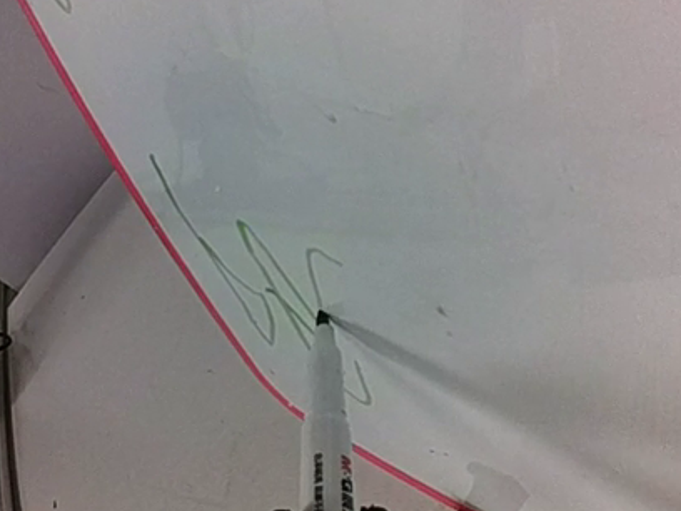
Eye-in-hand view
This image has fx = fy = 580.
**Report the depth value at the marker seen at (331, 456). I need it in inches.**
4.1

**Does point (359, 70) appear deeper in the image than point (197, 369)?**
no

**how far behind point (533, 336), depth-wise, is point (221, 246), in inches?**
2.8

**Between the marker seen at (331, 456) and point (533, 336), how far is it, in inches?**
1.7

